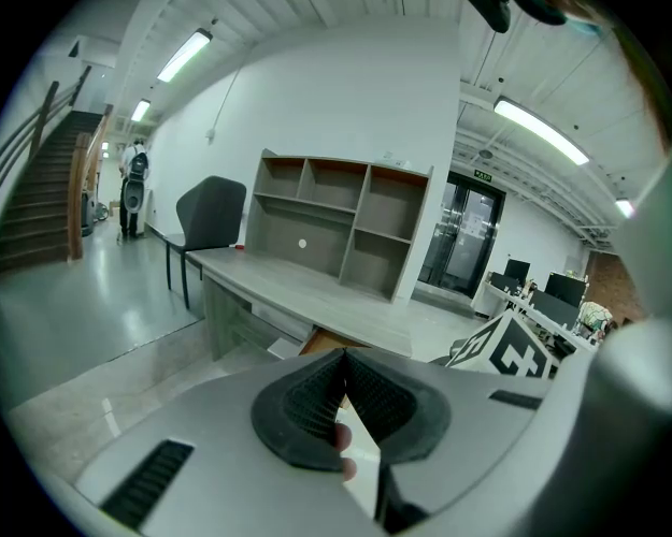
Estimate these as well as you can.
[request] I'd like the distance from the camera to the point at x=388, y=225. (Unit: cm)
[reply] About 72.6 cm.
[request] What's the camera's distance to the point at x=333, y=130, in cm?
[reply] About 72.2 cm.
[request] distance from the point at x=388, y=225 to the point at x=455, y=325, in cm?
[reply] About 247.3 cm.
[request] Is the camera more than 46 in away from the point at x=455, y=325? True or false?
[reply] True.
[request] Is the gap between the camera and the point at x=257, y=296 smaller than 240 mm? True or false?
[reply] False.
